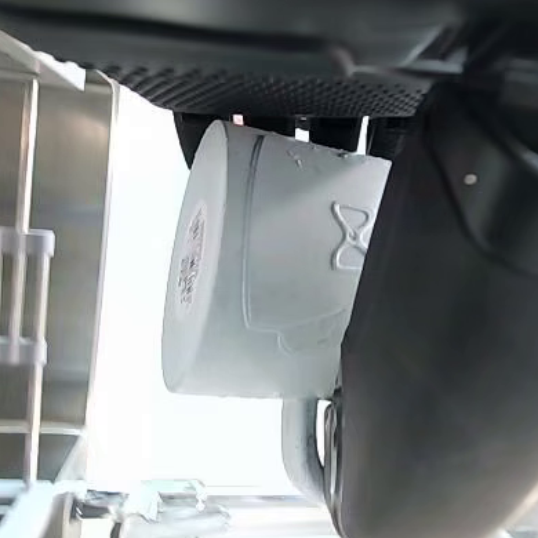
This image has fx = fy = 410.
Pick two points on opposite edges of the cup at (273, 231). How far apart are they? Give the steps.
Actual span ≈ 5.8 cm
Edges: (235, 396), (296, 139)
Span in the image = sqrt((296 - 235)^2 + (396 - 139)^2) = 264 px
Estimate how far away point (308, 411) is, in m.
0.091
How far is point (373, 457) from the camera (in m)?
0.065
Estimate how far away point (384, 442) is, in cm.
6.3
